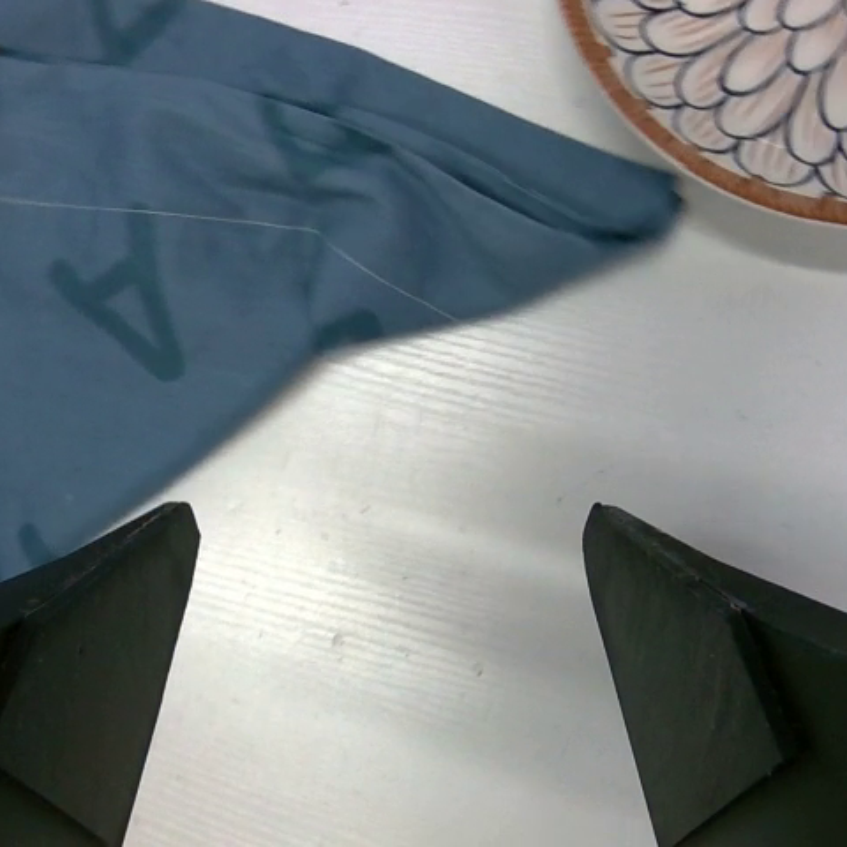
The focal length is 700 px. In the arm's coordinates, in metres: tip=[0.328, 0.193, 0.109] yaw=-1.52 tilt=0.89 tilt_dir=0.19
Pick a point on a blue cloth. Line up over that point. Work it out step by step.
Blue cloth: pixel (99, 233)
Spot straight below the gripper: (441, 484)
Offset right in the picture ≈ -0.135 m
Offset up in the picture ≈ 0.099 m
Picture right, in the arm's axes = (cos(yaw), sin(yaw)) = (cos(-1.52), sin(-1.52)) = (0.051, -0.999)
Picture up, in the arm's axes = (-sin(yaw), cos(yaw)) = (0.999, 0.051)
Move = offset right × picture right + offset up × picture up = -0.135 × (0.051, -0.999) + 0.099 × (0.999, 0.051) = (0.092, 0.140) m
Goal = tip + move = (0.328, 0.193) + (0.092, 0.140) = (0.420, 0.333) m
Length of the move = √(0.092² + 0.140²) = 0.168 m
Lined up before the move (within 0.02 m)? 0.168 ≥ 0.02, so no
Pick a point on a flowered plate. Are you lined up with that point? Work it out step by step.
Flowered plate: pixel (809, 106)
Spot straight below the gripper: (441, 484)
Offset right in the picture ≈ 0.122 m
Offset up in the picture ≈ 0.124 m
Picture right, in the arm's axes = (cos(yaw), sin(yaw)) = (cos(-1.52), sin(-1.52)) = (0.051, -0.999)
Picture up, in the arm's axes = (-sin(yaw), cos(yaw)) = (0.999, 0.051)
Move = offset right × picture right + offset up × picture up = 0.122 × (0.051, -0.999) + 0.124 × (0.999, 0.051) = (0.130, -0.116) m
Goal = tip + move = (0.328, 0.193) + (0.130, -0.116) = (0.458, 0.077) m
Length of the move = √(0.130² + (-0.116)²) = 0.174 m
Lined up (within 0.02 m)? 0.174 ≥ 0.02, so no
